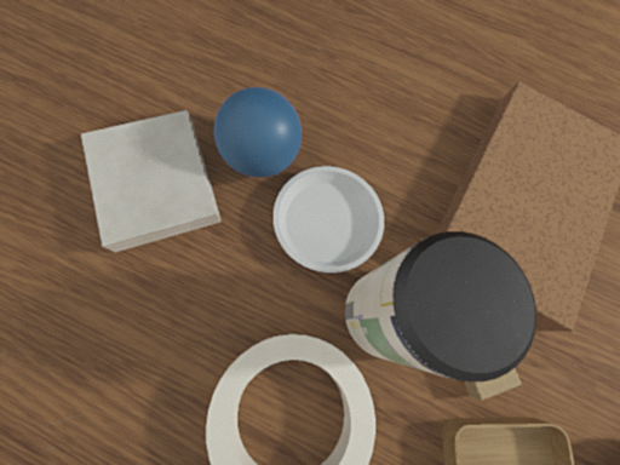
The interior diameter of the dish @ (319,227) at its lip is 3 inches.
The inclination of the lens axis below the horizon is 73 deg.
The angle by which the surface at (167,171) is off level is 0 deg.
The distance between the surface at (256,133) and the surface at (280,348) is 6 inches.
